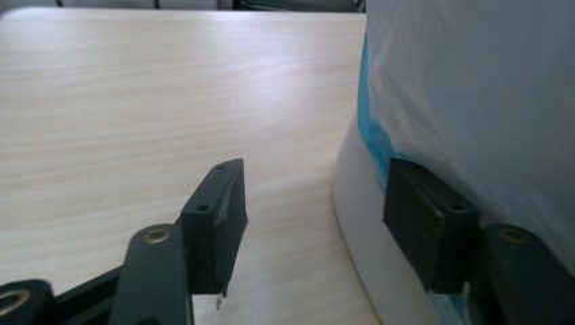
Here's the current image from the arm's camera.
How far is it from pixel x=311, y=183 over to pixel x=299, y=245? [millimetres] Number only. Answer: 45
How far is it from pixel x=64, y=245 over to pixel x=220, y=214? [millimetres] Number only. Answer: 120
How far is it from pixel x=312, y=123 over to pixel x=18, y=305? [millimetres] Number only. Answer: 202
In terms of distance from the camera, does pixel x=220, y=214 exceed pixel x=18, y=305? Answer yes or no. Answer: Yes
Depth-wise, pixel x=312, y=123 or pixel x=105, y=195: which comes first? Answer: pixel x=105, y=195
